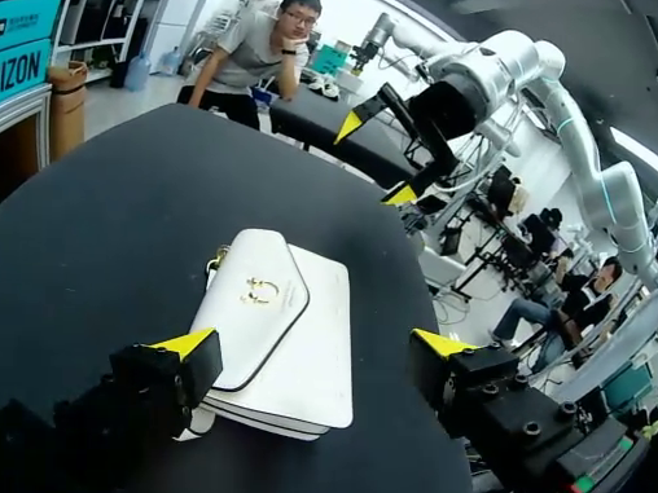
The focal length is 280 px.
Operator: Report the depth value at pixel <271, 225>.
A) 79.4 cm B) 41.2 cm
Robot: B
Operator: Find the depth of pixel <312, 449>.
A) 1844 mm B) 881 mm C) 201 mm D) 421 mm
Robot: C
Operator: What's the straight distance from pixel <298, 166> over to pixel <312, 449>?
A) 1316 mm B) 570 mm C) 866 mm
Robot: B
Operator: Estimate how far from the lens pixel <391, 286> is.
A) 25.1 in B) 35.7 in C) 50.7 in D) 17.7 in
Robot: D
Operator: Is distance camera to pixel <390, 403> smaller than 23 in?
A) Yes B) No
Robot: A
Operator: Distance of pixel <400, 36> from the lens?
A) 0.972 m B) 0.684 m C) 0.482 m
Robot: A
